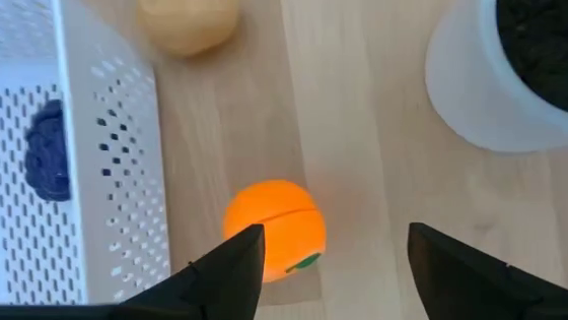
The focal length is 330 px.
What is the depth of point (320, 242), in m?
0.17
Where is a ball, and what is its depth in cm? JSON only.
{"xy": [275, 230], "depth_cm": 15.6}
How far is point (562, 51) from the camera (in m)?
0.12
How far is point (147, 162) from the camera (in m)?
0.18
